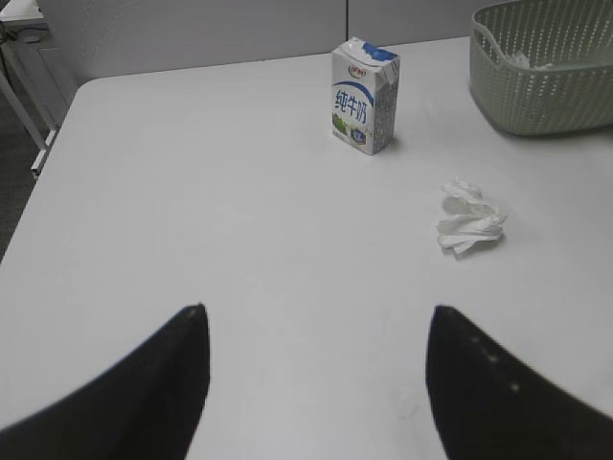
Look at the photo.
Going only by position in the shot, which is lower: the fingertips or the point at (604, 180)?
In the shot, the fingertips appear lower than the point at (604, 180).
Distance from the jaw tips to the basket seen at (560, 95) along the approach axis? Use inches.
Approximately 14.8 inches.
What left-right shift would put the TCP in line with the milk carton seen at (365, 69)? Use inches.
2.0 inches to the right to line up with the milk carton.
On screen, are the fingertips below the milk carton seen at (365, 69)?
Yes.
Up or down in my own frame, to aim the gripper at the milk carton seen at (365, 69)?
In gripper coordinates, pointing straight at the milk carton seen at (365, 69) requires the gripper to move up.
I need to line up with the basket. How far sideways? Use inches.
Should be 9.6 inches to the right.
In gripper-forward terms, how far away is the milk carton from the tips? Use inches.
14.4 inches from the fingertips.
